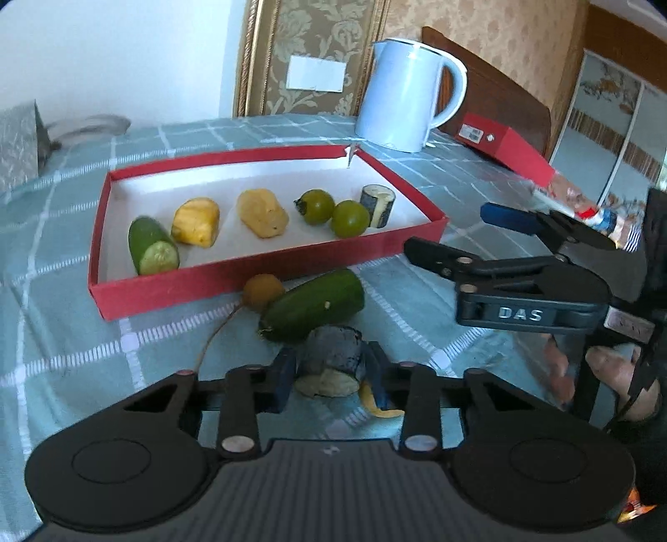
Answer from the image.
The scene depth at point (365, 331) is 21.6 cm.
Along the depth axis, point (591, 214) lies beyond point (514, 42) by 29.5 cm.
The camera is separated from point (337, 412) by 16.4 cm.
